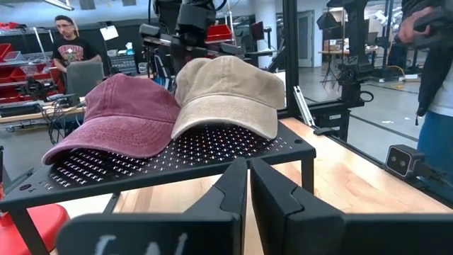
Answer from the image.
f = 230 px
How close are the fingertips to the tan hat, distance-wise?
0.212 metres
